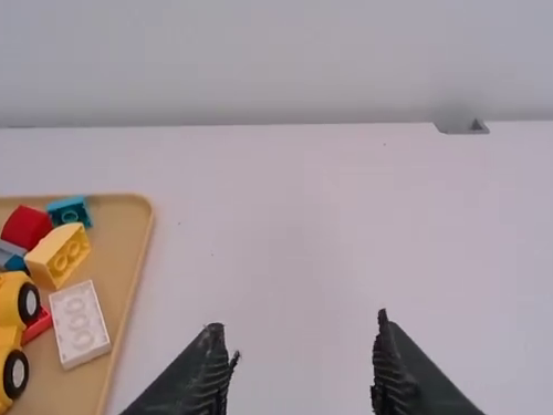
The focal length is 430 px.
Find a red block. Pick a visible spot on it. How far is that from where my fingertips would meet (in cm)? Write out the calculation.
Where the fingertips would meet: pixel (298, 346), depth: about 9.5 cm
Red block: pixel (27, 225), depth: about 36.5 cm
Ahead = object depth - fingertip depth = 36.5 - 9.5 = 27.0 cm
Right of the fingertips: about -23.0 cm
Down from the fingertips: about -0.5 cm
Distance = sqrt(ahead^2 + right^2 + down^2) = sqrt(27.0^2 + (-23.0)^2 + (-0.5)^2) = 35.5 cm
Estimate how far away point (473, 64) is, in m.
0.55
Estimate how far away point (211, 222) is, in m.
0.41
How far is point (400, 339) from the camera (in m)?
0.08
